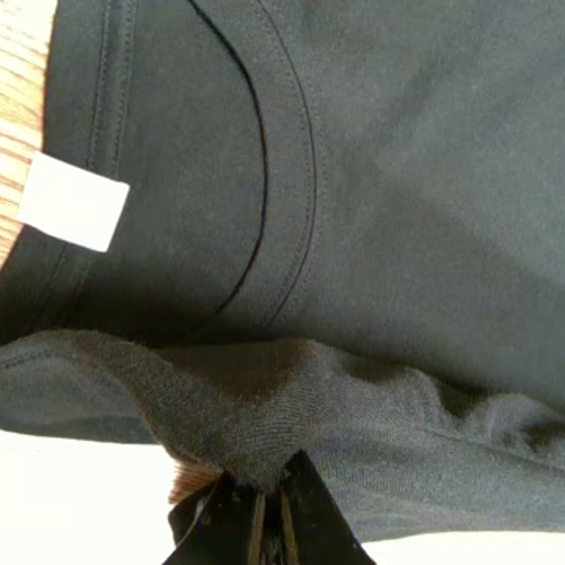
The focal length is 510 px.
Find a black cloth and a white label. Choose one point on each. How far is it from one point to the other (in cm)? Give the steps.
Black cloth: pixel (452, 182), depth ≈ 22.3 cm
White label: pixel (72, 198), depth ≈ 18.8 cm
Offset across the image ≈ 15.3 cm
Depth offset = 22.3 - 18.8 = 3.5 cm
Total distance = √(offset across the image² + depth offset²) = √(15.3² + 3.5²) = 15.7 cm
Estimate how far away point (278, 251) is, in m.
0.210
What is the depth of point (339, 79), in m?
0.202
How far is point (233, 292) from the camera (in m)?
0.210
